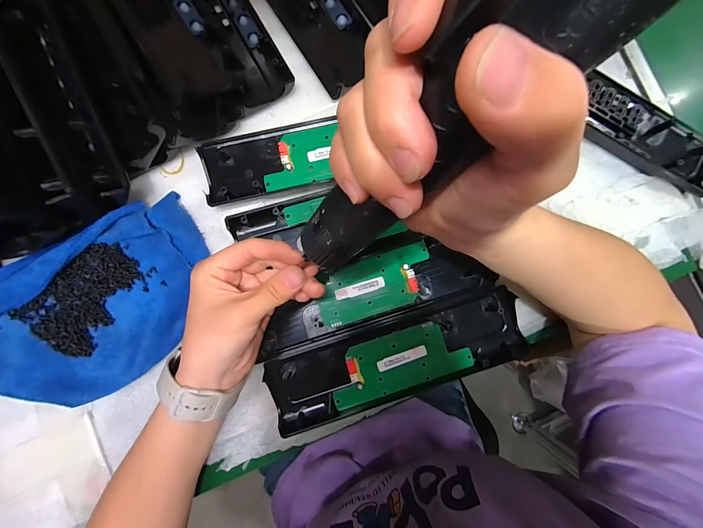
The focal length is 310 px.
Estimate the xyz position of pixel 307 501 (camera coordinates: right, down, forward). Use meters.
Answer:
(-0.054, 0.296, 0.380)

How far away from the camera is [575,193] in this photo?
31.1 centimetres

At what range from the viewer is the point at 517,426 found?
1.057 m

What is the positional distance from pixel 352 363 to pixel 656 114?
0.404 m

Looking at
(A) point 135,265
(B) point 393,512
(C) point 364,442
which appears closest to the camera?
(B) point 393,512

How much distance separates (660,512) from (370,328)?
214 millimetres

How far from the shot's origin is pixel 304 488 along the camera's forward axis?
0.393 meters

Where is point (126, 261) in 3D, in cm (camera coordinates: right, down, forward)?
(-21.6, -0.3, 29.4)

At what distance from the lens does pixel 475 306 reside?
307mm

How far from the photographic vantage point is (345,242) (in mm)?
300

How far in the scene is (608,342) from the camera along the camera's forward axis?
9.52 inches

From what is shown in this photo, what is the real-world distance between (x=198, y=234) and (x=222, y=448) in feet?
0.689

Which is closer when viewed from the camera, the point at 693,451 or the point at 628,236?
the point at 693,451

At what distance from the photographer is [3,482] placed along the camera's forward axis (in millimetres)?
279

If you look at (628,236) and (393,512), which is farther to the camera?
(628,236)

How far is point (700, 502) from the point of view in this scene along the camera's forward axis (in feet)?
0.544

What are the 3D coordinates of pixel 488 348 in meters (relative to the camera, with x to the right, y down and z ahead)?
(0.136, 0.085, 0.305)

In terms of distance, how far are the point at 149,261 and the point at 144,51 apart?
18.7cm

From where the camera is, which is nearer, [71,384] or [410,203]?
[410,203]

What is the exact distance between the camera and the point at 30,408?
28.8 cm

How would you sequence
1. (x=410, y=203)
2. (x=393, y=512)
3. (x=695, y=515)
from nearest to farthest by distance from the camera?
(x=410, y=203)
(x=695, y=515)
(x=393, y=512)

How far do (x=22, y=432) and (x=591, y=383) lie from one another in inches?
19.72

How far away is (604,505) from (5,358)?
484mm
